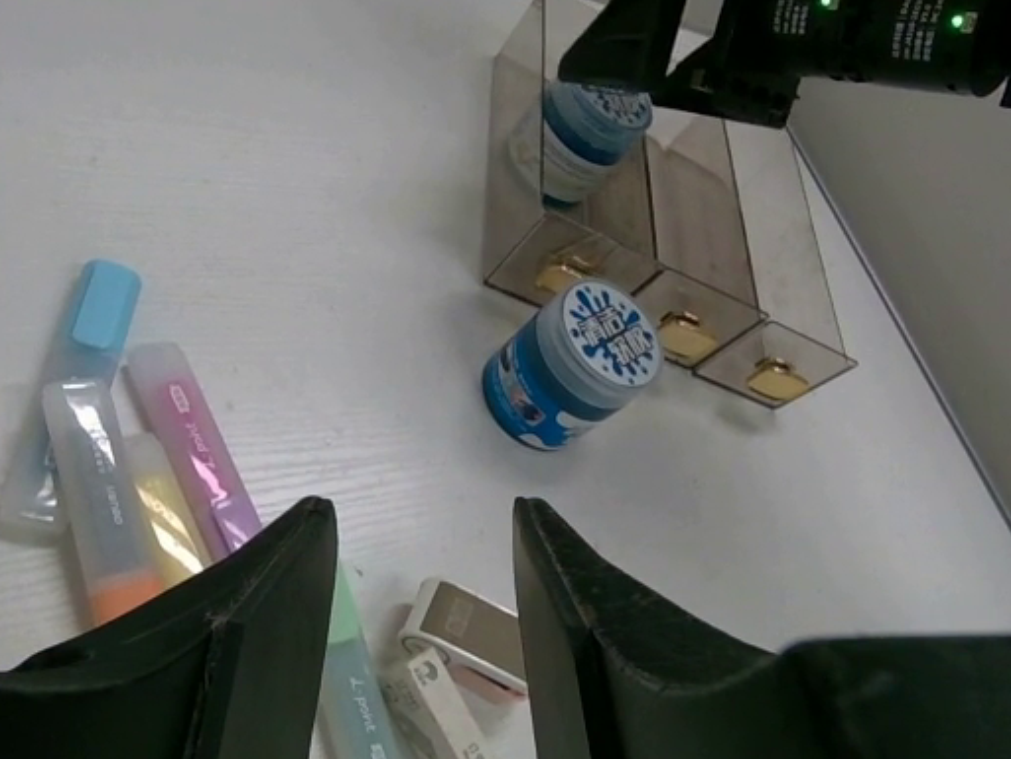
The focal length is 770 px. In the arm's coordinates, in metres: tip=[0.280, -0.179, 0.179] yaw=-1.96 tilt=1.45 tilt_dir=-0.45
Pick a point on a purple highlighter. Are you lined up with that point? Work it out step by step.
Purple highlighter: at (168, 395)
Spot straight below the gripper: (214, 690)
Offset right in the image ≈ -0.038 m
Offset up in the image ≈ 0.106 m
Image right, in the arm's axes = (cos(yaw), sin(yaw)) = (cos(-1.96), sin(-1.96)) = (-0.379, -0.925)
Image up, in the arm's axes = (-sin(yaw), cos(yaw)) = (0.925, -0.379)
Move = offset right × image right + offset up × image up = -0.038 × (-0.379, -0.925) + 0.106 × (0.925, -0.379) = (0.112, -0.005) m
Goal = tip + move = (0.280, -0.179) + (0.112, -0.005) = (0.392, -0.184) m
Length of the move = √(0.112² + (-0.005)²) = 0.112 m
Lined up (within 0.02 m)? 0.112 ≥ 0.02, so no
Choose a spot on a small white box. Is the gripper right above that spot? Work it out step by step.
Small white box: at (422, 696)
Spot straight below the gripper: (214, 690)
Offset right in the image ≈ 0.072 m
Offset up in the image ≈ -0.001 m
Image right, in the arm's axes = (cos(yaw), sin(yaw)) = (cos(-1.96), sin(-1.96)) = (-0.379, -0.925)
Image up, in the arm's axes = (-sin(yaw), cos(yaw)) = (0.925, -0.379)
Move = offset right × image right + offset up × image up = 0.072 × (-0.379, -0.925) + (-0.001) × (0.925, -0.379) = (-0.028, -0.066) m
Goal = tip + move = (0.280, -0.179) + (-0.028, -0.066) = (0.252, -0.245) m
Length of the move = √((-0.028)² + (-0.066)²) = 0.072 m
Lined up (within 0.02 m)? 0.072 ≥ 0.02, so no
